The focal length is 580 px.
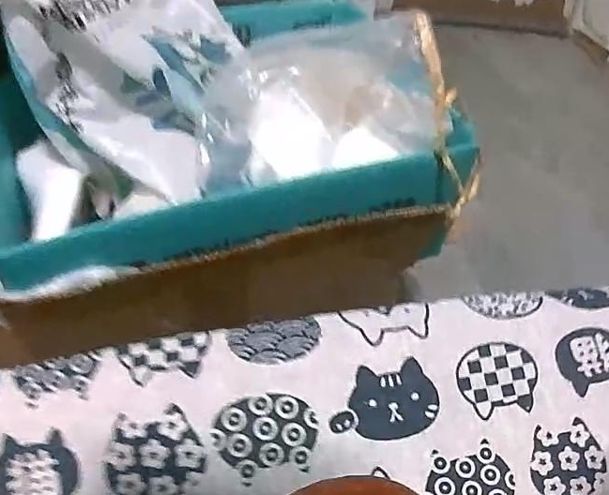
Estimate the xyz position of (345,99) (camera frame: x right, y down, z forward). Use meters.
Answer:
(0.029, -0.111, 0.420)

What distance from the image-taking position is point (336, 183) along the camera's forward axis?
383 millimetres

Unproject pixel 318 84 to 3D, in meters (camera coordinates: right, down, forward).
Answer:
(0.009, -0.120, 0.411)

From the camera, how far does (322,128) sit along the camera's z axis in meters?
0.420

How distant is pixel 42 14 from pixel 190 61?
5.03 inches

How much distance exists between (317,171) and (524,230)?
2.041 ft

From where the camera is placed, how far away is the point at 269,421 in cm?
22.3

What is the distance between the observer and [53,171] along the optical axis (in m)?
0.426

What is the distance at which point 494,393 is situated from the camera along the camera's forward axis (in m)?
0.242

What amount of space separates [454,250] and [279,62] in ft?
1.787

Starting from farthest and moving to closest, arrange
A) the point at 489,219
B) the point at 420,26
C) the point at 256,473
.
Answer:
1. the point at 489,219
2. the point at 420,26
3. the point at 256,473

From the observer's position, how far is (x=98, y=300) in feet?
1.230

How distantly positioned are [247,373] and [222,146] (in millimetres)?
222

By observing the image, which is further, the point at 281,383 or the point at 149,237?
the point at 149,237

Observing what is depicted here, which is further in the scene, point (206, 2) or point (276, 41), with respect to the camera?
point (206, 2)

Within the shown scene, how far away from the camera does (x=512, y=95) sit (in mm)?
1274

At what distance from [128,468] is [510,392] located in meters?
0.170

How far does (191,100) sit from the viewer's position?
40.8cm

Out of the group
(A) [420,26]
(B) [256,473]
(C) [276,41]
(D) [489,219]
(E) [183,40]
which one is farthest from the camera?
(D) [489,219]

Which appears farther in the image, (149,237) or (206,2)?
(206,2)

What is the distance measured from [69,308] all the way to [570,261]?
0.776 m

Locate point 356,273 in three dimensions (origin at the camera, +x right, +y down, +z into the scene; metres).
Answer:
(0.041, 0.020, 0.461)

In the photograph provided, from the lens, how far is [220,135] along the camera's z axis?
412 millimetres
